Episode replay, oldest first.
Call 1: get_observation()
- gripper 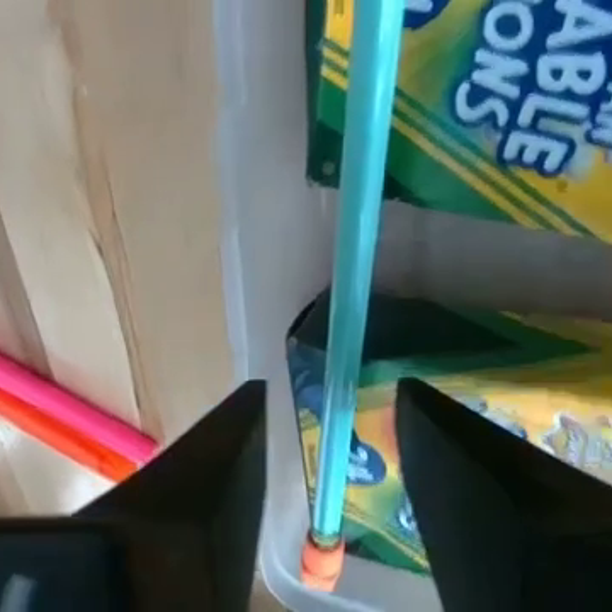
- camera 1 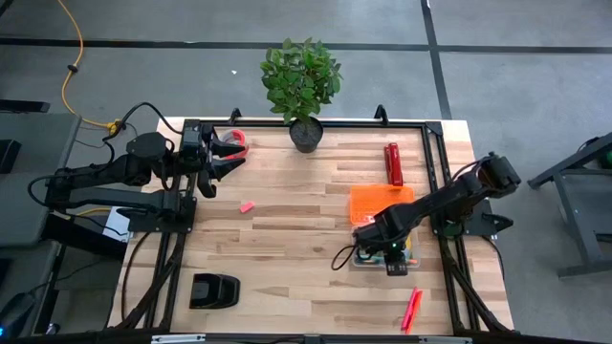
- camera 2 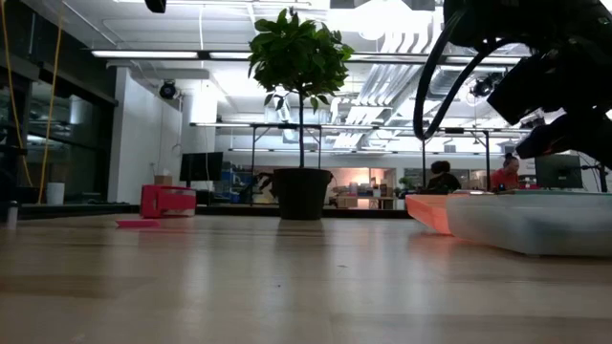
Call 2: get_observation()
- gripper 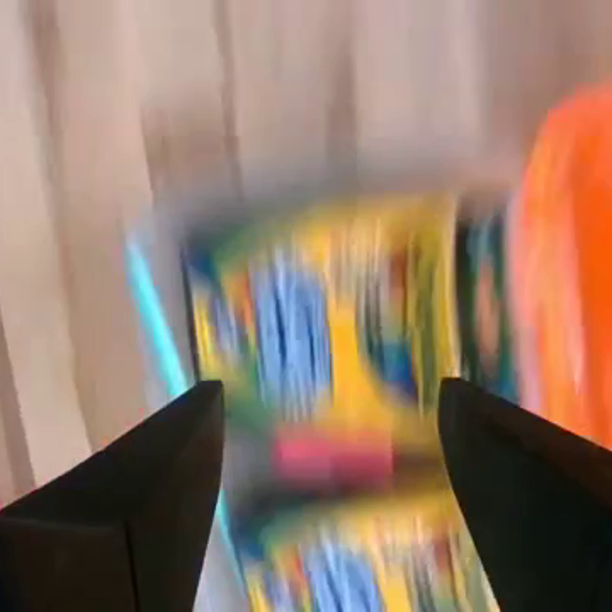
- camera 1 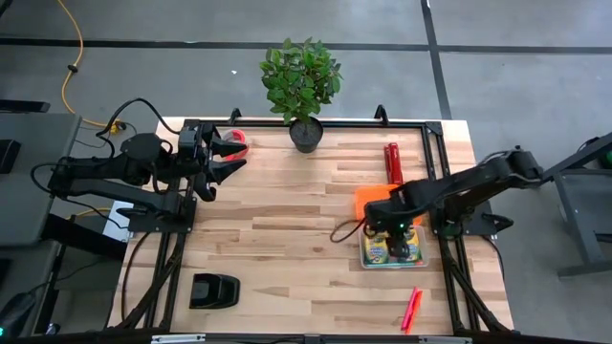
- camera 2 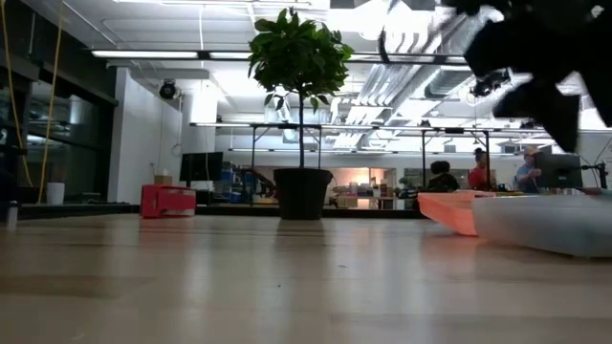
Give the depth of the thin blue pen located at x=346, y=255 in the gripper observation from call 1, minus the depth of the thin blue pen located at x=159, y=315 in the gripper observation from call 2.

-14.3 cm.

